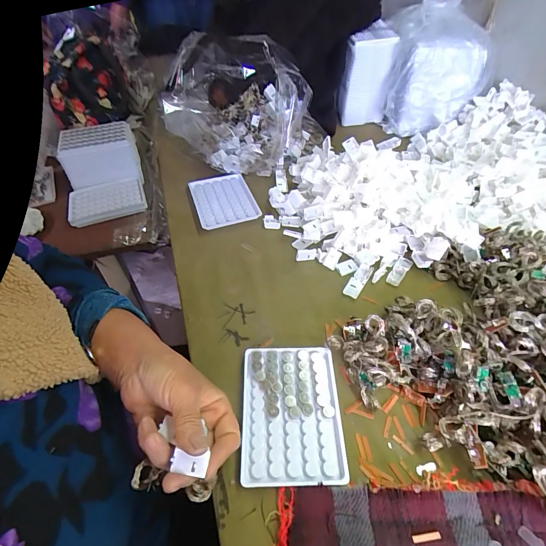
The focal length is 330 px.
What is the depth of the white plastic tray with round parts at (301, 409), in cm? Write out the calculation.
Opposite edges: (294, 347), (294, 486)
True span ≈ 13.7 cm
Span in the image = 486 − 347 = 139 px
Distance = focal length × true span ÷ span in the image = 330 × 13.7 ÷ 139 = 32.5 cm
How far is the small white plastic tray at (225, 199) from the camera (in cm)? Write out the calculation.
Opposite edges: (195, 208), (253, 195)
True span ≈ 9.8 cm
Span in the image = √((253 − 195)² + (208 − 195)²) = 59 px
Distance = focal length × true span ÷ span in the image = 330 × 9.8 ÷ 59 = 54.8 cm
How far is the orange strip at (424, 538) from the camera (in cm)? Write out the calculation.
Opposite edges: (412, 540), (440, 535)
True span ≈ 2.2 cm
Span in the image = √((440 − 412)² + (540 − 535)²) = 28 px
Distance = focal length × true span ÷ span in the image = 330 × 2.2 ÷ 28 = 25.9 cm
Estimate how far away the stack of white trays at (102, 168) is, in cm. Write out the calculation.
Opposite edges: (93, 126), (109, 220)
True span ≈ 17.7 cm
Span in the image = √((109 − 93)² + (220 − 126)²) = 95 px
Distance = focal length × true span ÷ span in the image = 330 × 17.7 ÷ 95 = 61.5 cm
